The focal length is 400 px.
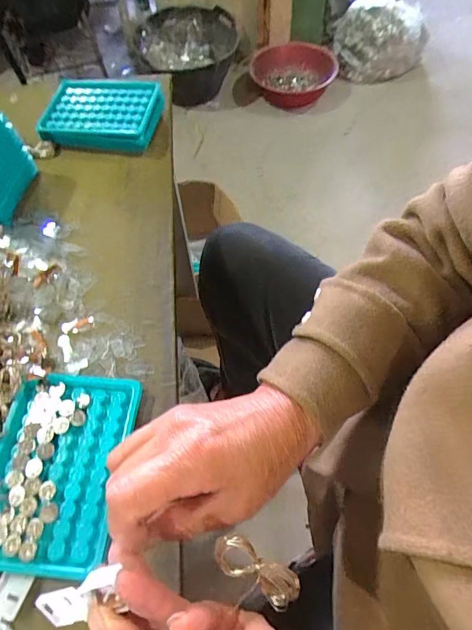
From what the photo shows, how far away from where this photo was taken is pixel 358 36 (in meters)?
1.558

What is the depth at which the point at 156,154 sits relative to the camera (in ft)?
1.513

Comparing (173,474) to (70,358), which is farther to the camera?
(70,358)

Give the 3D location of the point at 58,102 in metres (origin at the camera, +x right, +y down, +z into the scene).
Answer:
(-0.209, -0.250, 0.469)

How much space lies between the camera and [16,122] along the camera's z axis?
5.925ft

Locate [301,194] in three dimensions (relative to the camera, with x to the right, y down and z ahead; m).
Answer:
(0.280, -0.510, 1.687)

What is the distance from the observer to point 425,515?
19.1 cm

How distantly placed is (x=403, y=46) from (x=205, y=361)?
158.0cm

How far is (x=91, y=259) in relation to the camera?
1.262 feet

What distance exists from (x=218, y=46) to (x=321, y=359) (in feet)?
5.848

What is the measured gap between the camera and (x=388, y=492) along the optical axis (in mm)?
216

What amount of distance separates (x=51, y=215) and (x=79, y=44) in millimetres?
1574

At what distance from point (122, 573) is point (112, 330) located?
0.197 meters

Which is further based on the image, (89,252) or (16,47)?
(16,47)

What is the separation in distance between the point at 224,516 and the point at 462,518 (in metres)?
0.119

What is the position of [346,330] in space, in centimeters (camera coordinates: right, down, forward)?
(7.4, 1.0, 26.5)

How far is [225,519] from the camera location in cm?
22.1

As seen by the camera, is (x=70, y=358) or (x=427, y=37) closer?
(x=70, y=358)

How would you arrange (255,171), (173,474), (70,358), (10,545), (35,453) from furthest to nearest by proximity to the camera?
(255,171) → (70,358) → (35,453) → (10,545) → (173,474)

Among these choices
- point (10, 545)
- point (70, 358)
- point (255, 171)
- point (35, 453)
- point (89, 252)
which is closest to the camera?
point (10, 545)

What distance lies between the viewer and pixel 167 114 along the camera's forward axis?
49.3cm

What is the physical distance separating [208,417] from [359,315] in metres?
0.122

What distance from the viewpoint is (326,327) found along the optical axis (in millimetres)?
271
